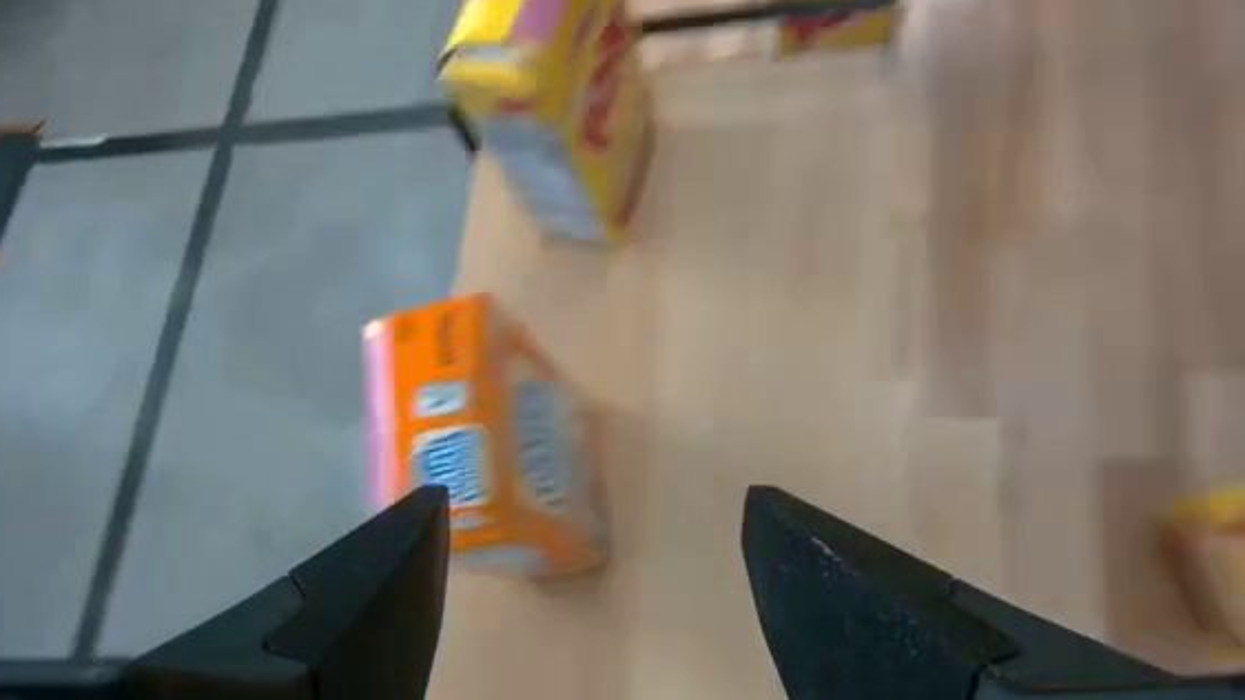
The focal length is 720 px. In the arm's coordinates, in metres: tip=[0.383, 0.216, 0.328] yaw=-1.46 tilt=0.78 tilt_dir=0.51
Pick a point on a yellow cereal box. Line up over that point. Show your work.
Yellow cereal box: at (539, 69)
Going straight down, the gripper lands at: (747, 606)
Gap right in the picture ≈ -0.035 m
Gap up in the picture ≈ 0.159 m
Picture right, in the arm's axes = (cos(yaw), sin(yaw)) = (cos(-1.46), sin(-1.46)) = (0.111, -0.994)
Picture up, in the arm's axes = (-sin(yaw), cos(yaw)) = (0.994, 0.111)
Move = gap right · picture right + gap up · picture up = -0.035 · (0.111, -0.994) + 0.159 · (0.994, 0.111) = (0.154, 0.052) m
Target = tip + move = (0.383, 0.216) + (0.154, 0.052) = (0.537, 0.268) m
Length of the move = √(0.154² + 0.052²) = 0.163 m
Lined up to begin with (within 0.02 m)? 0.163 ≥ 0.02, so no
